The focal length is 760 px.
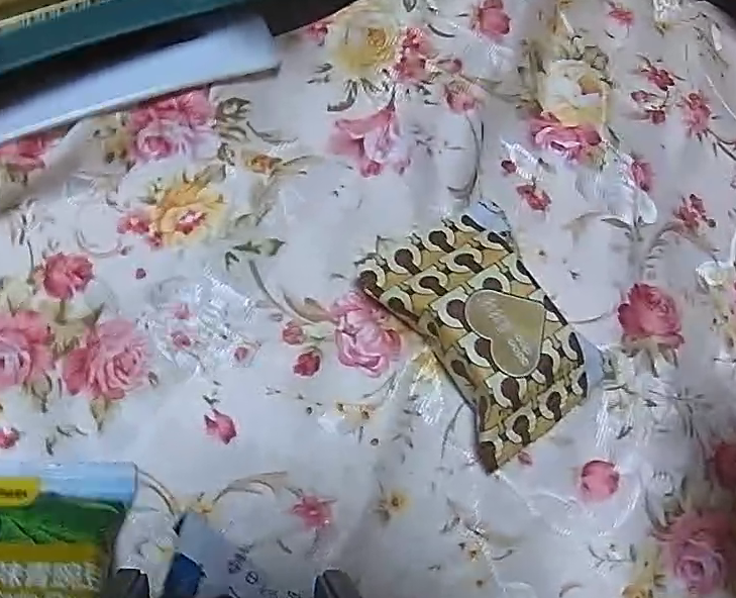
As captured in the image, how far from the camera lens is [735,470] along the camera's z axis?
231mm

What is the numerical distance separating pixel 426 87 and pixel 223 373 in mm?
121

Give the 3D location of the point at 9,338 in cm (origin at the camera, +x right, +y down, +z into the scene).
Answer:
(-10.9, 1.0, 21.2)

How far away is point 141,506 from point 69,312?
0.212 ft

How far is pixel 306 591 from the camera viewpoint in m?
0.196

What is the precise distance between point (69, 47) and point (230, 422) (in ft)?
0.417

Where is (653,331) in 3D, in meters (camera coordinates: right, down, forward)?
(0.096, 0.008, 0.240)

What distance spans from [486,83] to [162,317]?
13.5 centimetres

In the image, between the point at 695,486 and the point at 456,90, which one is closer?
the point at 695,486

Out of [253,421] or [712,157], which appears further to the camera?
[712,157]

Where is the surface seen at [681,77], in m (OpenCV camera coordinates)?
(0.129, -0.092, 0.280)

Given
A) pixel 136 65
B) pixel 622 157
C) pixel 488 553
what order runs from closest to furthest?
pixel 488 553 < pixel 136 65 < pixel 622 157

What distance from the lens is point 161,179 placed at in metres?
0.240

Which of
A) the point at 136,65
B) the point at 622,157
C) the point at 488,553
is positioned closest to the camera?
the point at 488,553

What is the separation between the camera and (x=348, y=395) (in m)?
0.220

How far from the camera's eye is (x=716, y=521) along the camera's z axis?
0.223 metres

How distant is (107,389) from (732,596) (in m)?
0.209

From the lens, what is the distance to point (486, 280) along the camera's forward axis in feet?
0.723

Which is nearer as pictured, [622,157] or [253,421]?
[253,421]

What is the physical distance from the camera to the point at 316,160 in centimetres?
25.0

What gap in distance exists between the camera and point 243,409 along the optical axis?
0.214 m

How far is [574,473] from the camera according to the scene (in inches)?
8.65

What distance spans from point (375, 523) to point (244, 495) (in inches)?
1.49
